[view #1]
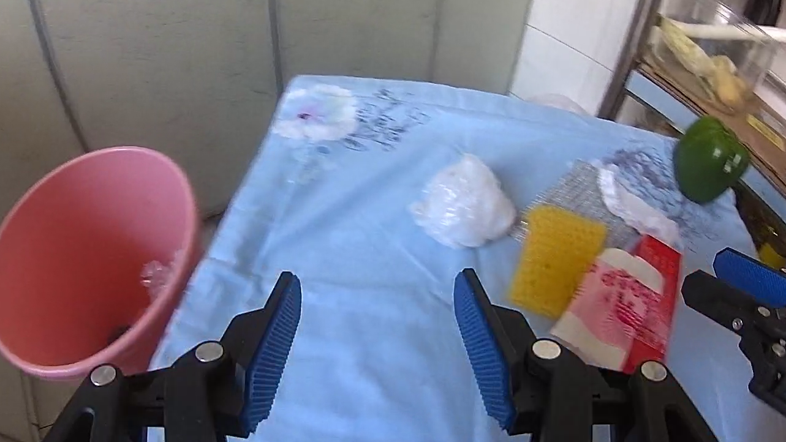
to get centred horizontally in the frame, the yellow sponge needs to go left.
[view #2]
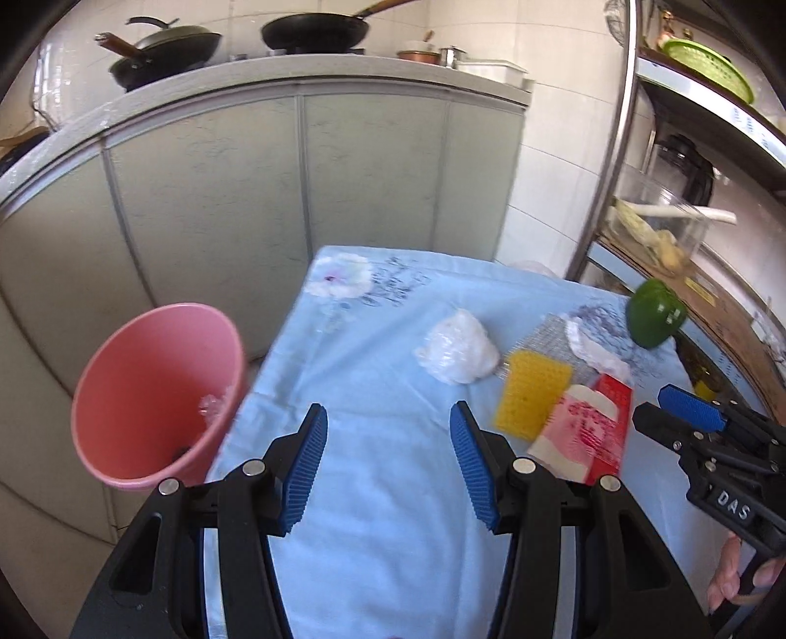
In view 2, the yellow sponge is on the right.
